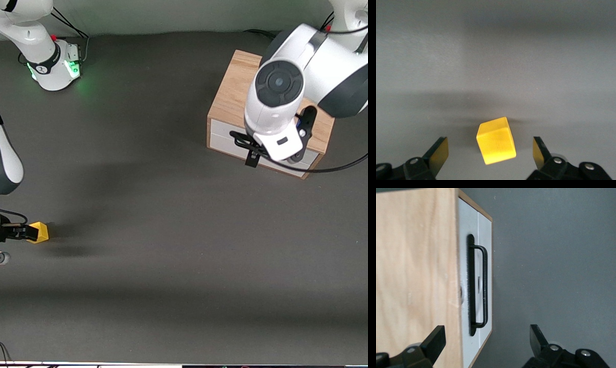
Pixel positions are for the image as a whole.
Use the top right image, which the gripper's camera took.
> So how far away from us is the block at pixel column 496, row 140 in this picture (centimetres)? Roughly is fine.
Roughly 21 centimetres.
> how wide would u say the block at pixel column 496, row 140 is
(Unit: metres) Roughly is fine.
Roughly 0.05 metres.
